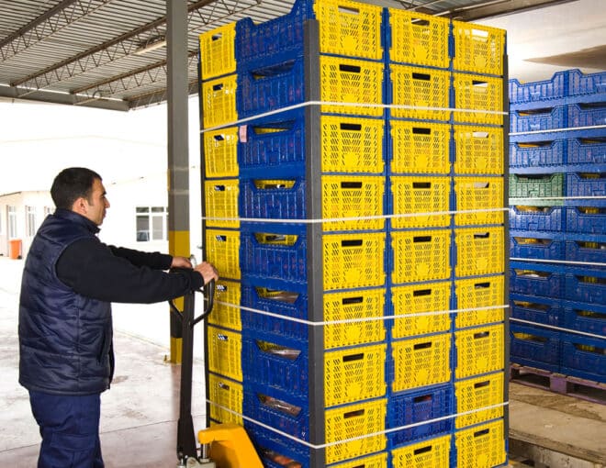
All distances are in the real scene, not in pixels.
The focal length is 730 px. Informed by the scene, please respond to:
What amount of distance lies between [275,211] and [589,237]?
3.99 metres

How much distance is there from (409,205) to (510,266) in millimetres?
3674

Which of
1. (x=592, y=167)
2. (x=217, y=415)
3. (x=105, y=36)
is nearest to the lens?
(x=217, y=415)

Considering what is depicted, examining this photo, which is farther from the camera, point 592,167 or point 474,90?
point 592,167

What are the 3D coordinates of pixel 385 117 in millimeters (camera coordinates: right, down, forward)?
(525, -748, 4641)

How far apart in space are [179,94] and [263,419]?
577 centimetres

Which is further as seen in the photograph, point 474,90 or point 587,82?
point 587,82

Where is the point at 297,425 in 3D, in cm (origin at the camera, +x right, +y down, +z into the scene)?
(-4, 120, 454)

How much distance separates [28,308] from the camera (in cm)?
432

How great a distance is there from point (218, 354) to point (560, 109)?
4.49 m

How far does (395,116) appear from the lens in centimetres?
468

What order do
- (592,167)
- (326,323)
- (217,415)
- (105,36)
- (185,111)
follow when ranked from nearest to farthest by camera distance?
(326,323), (217,415), (592,167), (185,111), (105,36)

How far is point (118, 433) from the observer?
6.95 m

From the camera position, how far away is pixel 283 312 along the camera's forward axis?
4.62 m

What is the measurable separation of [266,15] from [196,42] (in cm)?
347

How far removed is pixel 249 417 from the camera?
5.04m

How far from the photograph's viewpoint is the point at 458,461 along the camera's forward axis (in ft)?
16.7

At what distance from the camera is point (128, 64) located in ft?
68.5

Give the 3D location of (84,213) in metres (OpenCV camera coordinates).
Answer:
(-1.32, -0.12, 4.38)

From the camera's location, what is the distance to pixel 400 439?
4789mm

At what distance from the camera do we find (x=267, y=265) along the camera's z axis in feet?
15.6

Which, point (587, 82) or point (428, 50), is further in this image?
point (587, 82)

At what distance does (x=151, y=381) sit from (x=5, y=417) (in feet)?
6.46
